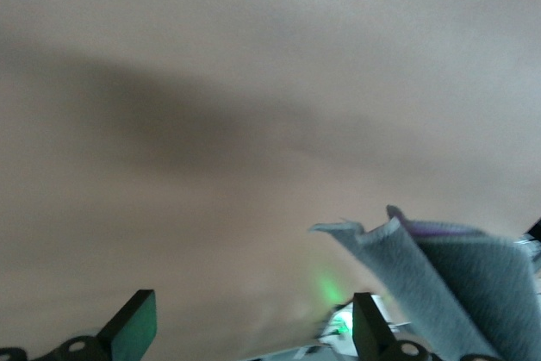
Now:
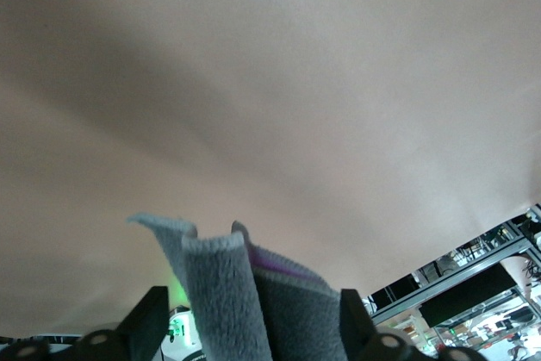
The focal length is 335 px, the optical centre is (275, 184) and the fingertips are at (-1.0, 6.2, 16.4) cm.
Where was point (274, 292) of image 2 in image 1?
[440, 252]
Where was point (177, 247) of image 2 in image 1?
[353, 241]
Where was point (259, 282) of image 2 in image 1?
[425, 248]
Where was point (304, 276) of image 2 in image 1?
[462, 232]
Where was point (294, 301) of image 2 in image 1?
[460, 254]
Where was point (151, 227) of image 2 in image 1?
[328, 232]
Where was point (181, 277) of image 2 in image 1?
[368, 261]
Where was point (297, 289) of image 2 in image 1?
[459, 244]
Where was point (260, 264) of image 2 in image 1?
[420, 234]
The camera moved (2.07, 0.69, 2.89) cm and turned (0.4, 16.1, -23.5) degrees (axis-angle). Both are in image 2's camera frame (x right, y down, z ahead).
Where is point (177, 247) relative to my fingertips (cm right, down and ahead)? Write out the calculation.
Same point in image 1: (353, 241)
Lens distortion: small
Corrected for the turn = (353, 241) rotated by (-0.4, -16.1, 23.5) degrees = (231, 250)
Disparity in x = 231 - 177 = 54 px
Pixels from centre = 231 - 275 = -44 px
Depth = (focal length × move right - pixels from centre × move ahead) / disparity = (335 × 2.07 - (-44) × 2.89) / 54 = (693.45 - (-127.16)) / 54 = 820.61 / 54 = 15.2 cm
Right of the camera = (x - centre x) × depth / focal length = (177 - 275) × 15.2 / 335 = -4.4 cm
Down from the camera = (y - centre y) × depth / focal length = (247 - 184) × 15.2 / 335 = 2.9 cm
From the fingertips = (right, down, depth) - fingertips = (-4.4, 2.9, 15.2) - (-1.0, 6.2, 16.4) = (-3.4, -3.3, -1.2) cm
Between the fingers? no
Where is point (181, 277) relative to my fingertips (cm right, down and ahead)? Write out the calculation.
Same point in image 1: (368, 261)
Lens distortion: small
Corrected for the turn = (368, 261) rotated by (-0.4, -16.1, 23.5) degrees = (237, 273)
Disparity in x = 237 - 181 = 56 px
Pixels from centre = 237 - 275 = -38 px
Depth = (focal length × move right - pixels from centre × move ahead) / disparity = (335 × 2.07 - (-38) × 2.89) / 56 = (693.45 - (-109.82)) / 56 = 803.27 / 56 = 14.3 cm
Right of the camera = (x - centre x) × depth / focal length = (181 - 275) × 14.3 / 335 = -4.0 cm
Down from the camera = (y - centre y) × depth / focal length = (277 - 184) × 14.3 / 335 = 4.0 cm
From the fingertips = (right, down, depth) - fingertips = (-4.0, 4.0, 14.3) - (-1.0, 6.2, 16.4) = (-3.0, -2.2, -2.1) cm
Between the fingers? no
